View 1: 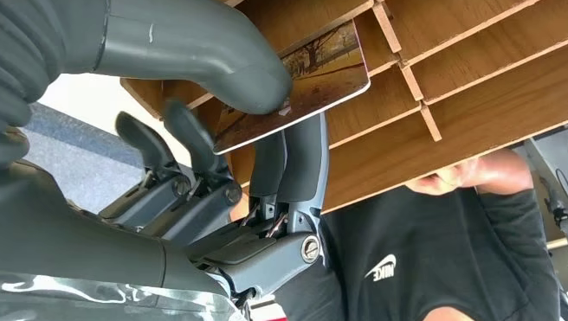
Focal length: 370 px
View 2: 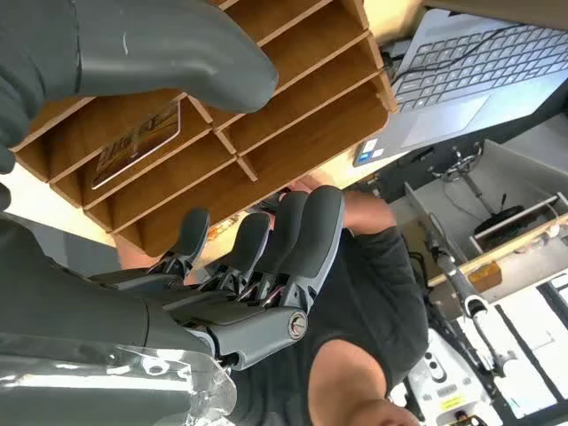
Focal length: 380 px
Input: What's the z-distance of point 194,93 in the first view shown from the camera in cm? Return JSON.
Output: {"estimate_cm": 15.7}
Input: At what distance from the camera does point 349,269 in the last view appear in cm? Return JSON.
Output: {"estimate_cm": 92.6}
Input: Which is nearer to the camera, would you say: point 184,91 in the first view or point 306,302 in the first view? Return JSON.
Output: {"estimate": "point 184,91 in the first view"}
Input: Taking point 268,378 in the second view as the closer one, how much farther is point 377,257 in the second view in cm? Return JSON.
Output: {"estimate_cm": 18.6}
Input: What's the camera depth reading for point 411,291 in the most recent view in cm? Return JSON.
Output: {"estimate_cm": 92.8}
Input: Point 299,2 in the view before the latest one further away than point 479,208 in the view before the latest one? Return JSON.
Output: {"estimate": false}
